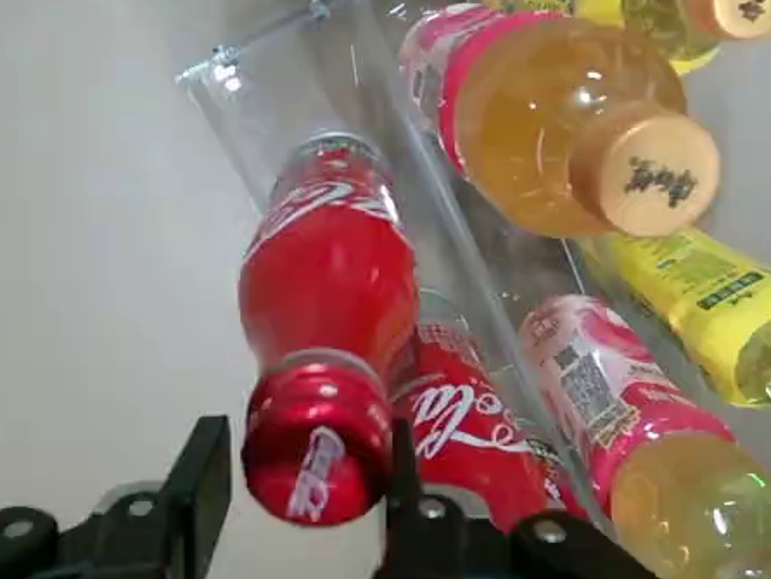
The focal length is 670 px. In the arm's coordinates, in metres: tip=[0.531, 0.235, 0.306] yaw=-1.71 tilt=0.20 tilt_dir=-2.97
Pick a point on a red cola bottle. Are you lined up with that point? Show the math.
Red cola bottle: at (327, 292)
Going straight down, the gripper lands at: (305, 164)
Gap right in the image ≈ 0.007 m
Gap up in the image ≈ 0.031 m (as if seen from straight overhead; perspective puts the point's pixel below the landing spot)
Image right, in the arm's axes = (cos(yaw), sin(yaw)) = (cos(-1.71), sin(-1.71)) = (-0.139, -0.990)
Image up, in the arm's axes = (-sin(yaw), cos(yaw)) = (0.990, -0.139)
Move = gap right × image right + gap up × image up = 0.007 × (-0.139, -0.990) + 0.031 × (0.990, -0.139) = (0.030, -0.011) m
Target = tip + move = (0.531, 0.235) + (0.030, -0.011) = (0.561, 0.224) m
Length of the move = √(0.030² + (-0.011)²) = 0.032 m
Lined up (within 0.02 m)? 0.032 ≥ 0.02, so no
